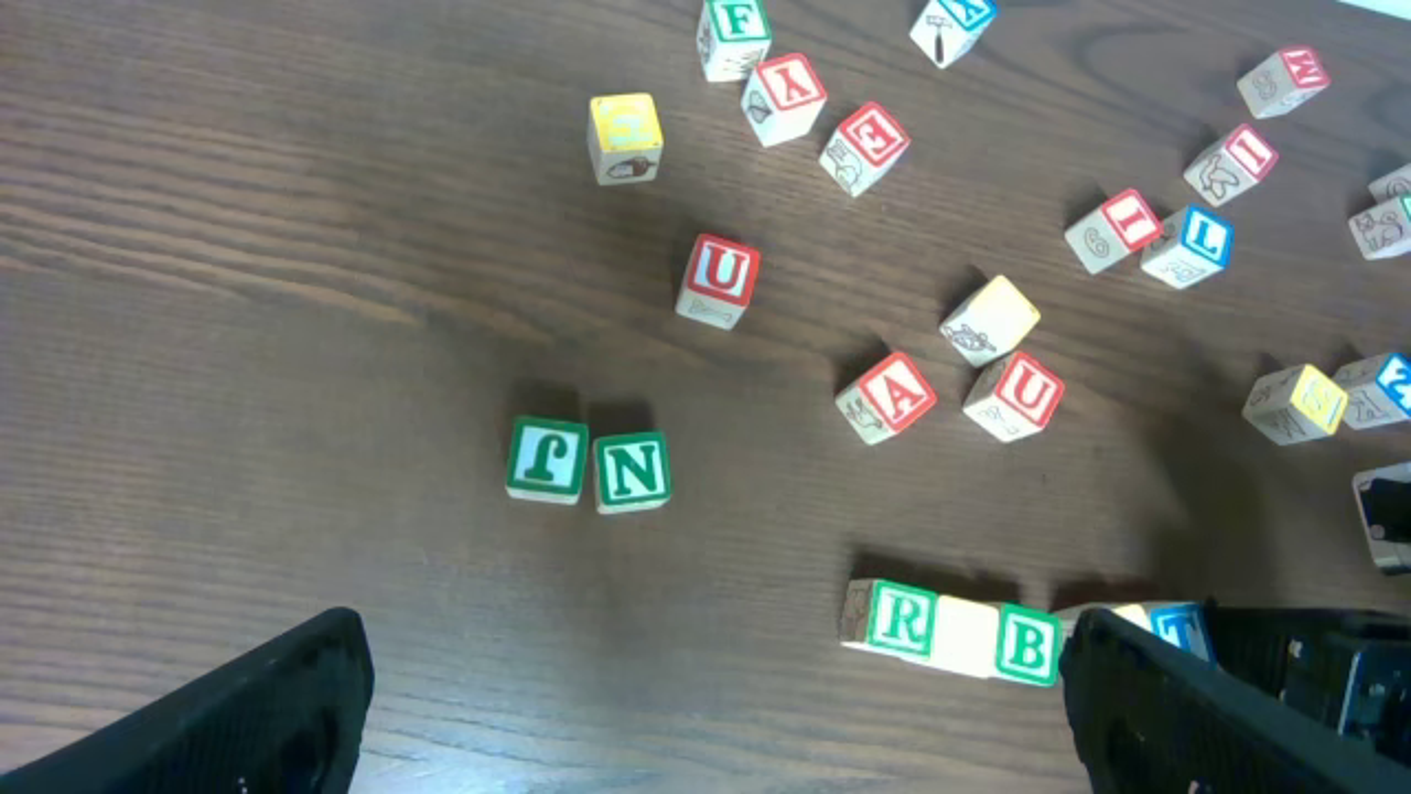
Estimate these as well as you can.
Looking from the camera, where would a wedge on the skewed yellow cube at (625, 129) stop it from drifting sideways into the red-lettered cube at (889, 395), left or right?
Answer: right
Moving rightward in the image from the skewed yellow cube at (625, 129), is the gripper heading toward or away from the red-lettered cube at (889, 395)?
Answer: toward
